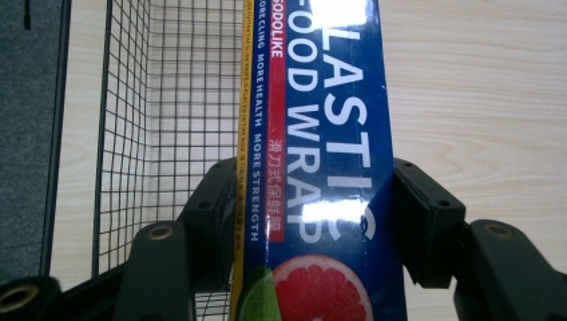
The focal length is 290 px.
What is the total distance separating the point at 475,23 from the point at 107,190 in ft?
1.311

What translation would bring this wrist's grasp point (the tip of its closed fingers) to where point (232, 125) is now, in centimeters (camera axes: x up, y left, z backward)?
(4.0, 5.7, -15.1)

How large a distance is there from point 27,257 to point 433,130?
3.491 ft

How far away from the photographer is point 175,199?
25.3 cm

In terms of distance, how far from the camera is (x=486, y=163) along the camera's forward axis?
0.956 ft

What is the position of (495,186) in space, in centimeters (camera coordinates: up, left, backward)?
(-2.6, -21.3, -29.0)

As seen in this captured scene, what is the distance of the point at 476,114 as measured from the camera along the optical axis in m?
0.296

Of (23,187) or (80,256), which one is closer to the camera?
(80,256)

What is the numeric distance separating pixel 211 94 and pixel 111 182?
0.113m

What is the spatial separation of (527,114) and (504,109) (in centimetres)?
2.7

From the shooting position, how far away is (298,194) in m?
0.076

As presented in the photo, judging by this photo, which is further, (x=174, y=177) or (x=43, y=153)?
(x=43, y=153)

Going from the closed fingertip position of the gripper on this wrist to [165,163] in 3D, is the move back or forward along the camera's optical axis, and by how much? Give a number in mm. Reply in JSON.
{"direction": "forward", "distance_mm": 140}

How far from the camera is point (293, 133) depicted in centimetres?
8.1

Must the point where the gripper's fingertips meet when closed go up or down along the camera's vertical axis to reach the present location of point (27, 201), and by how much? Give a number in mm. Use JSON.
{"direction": "down", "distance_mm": 109}

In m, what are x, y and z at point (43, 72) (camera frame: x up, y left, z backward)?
(0.265, 0.724, -0.867)

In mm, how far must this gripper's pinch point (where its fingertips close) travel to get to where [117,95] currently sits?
158

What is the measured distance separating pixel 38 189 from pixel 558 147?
1.136 meters

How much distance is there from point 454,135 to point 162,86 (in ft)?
0.934

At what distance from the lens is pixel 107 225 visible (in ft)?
0.802

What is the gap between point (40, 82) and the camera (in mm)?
863

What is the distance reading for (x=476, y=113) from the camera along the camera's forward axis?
29.6 centimetres

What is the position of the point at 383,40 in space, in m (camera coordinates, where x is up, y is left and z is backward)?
(0.121, -0.100, -0.292)

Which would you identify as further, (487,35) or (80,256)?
(487,35)

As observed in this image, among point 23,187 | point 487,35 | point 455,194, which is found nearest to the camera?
point 455,194

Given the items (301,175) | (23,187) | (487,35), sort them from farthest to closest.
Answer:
1. (23,187)
2. (487,35)
3. (301,175)

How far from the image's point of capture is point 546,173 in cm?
29.9
